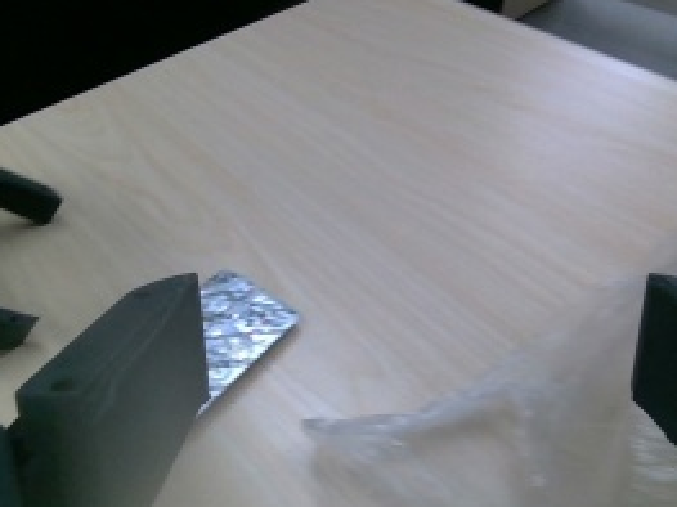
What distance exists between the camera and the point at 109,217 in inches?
14.13

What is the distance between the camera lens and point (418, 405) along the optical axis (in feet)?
0.82

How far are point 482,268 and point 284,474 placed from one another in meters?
0.15

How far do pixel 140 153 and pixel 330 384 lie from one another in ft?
0.78

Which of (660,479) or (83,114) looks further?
(83,114)

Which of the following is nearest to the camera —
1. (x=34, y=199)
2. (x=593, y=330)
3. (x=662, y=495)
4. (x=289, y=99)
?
(x=662, y=495)

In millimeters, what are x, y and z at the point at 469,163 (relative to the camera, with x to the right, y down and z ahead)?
(87, -60, 368)

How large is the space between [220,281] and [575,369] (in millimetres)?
183

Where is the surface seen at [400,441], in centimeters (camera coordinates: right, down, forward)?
(2.7, 8.1, 23.7)

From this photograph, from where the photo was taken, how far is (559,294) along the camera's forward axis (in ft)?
0.94

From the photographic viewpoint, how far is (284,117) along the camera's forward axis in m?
0.42

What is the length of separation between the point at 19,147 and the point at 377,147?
0.26 meters

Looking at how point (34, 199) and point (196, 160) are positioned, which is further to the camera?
point (196, 160)

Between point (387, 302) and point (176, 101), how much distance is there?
0.26m

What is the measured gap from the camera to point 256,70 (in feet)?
1.56

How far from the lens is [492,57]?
0.47 metres

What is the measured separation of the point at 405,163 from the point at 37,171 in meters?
0.25

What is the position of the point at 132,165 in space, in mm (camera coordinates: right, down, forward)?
(-141, -60, 395)

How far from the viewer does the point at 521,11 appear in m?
1.99

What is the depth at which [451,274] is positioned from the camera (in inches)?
11.92

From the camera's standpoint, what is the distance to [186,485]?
0.770 ft

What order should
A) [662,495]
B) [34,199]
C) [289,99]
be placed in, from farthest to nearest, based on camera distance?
1. [289,99]
2. [34,199]
3. [662,495]

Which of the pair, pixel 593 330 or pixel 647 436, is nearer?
pixel 647 436
